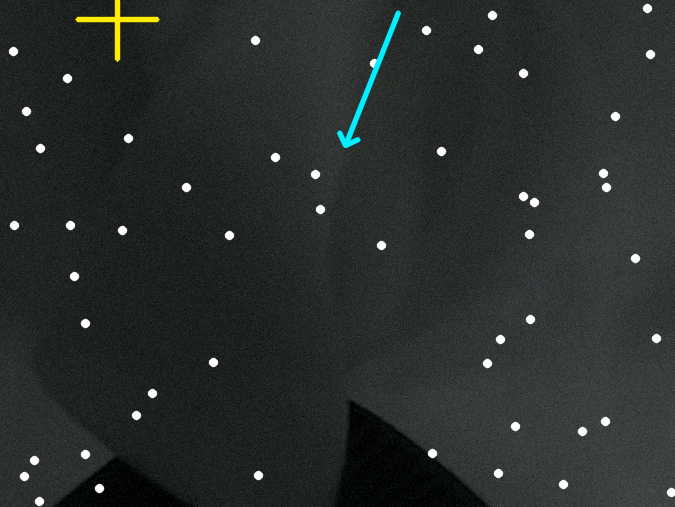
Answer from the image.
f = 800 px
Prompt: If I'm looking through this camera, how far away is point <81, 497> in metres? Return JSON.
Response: {"answer_m": 0.102}

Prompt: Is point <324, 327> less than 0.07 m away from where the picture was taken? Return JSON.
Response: {"answer": false}

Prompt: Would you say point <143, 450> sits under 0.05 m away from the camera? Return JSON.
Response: {"answer": false}

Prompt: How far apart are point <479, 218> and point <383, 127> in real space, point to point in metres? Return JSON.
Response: {"answer_m": 0.021}

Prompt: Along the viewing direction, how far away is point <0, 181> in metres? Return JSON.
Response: {"answer_m": 0.113}

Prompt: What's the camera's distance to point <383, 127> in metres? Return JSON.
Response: {"answer_m": 0.122}

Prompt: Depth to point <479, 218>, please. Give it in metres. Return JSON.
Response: {"answer_m": 0.128}

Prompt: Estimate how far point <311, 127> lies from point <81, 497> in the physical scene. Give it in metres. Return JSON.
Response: {"answer_m": 0.060}

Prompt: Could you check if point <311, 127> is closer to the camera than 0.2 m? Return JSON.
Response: {"answer": true}

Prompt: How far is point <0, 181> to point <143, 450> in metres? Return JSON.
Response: {"answer_m": 0.044}

